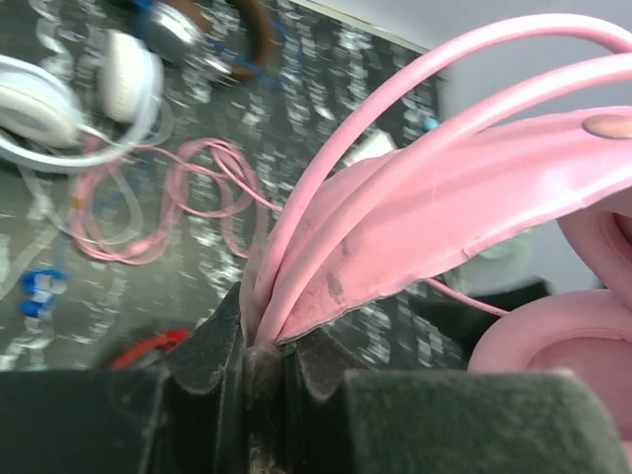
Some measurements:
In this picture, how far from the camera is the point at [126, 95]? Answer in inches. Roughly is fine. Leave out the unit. 17
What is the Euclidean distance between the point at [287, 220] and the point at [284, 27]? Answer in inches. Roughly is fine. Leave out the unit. 25
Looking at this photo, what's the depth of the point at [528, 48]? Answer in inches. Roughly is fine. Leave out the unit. 33
